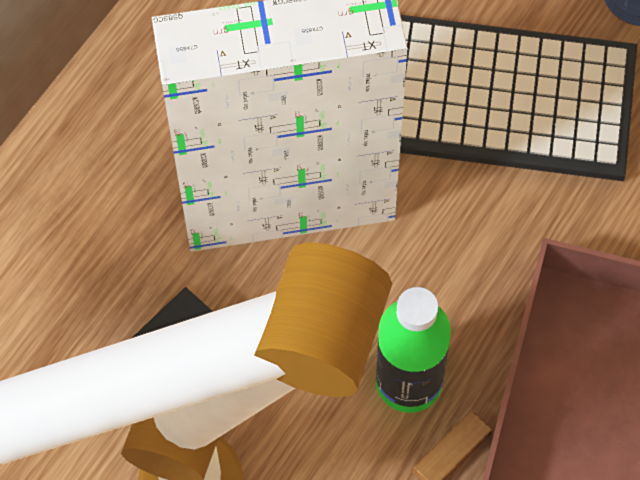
> Along the viewing direction, how far away is the bottle @ [412, 351] in cm? Roughly is fine. Answer in a sentence.
The distance from the camera to the bottle @ [412, 351] is 145 centimeters.
> For this image, determine the depth of the box @ [283, 116]. Measure in cm. Roughly is fine. Tell me briefly.
The box @ [283, 116] lies at roughly 142 centimeters from the camera.
> Which is closer to the camera if you compare the surface at [386, 2] and the keyboard @ [517, 98]? Answer in a sentence.
Looking at the surface at [386, 2] and the keyboard @ [517, 98], the camera sits closer to the surface at [386, 2].
> What's the camera depth reading for the block @ [453, 449] in cm? Roughly is fine. Tell me briefly.
The camera is separated from the block @ [453, 449] by 153 centimeters.
> In this picture, how far from the camera is the surface at [631, 281] in cm? Roughly is fine. Answer in a sentence.
The camera is separated from the surface at [631, 281] by 159 centimeters.
> What depth would a depth sensor at the camera report for the surface at [617, 315] in cm? Roughly is fine. Answer in a sentence.
The range from the camera to the surface at [617, 315] is 159 centimeters.
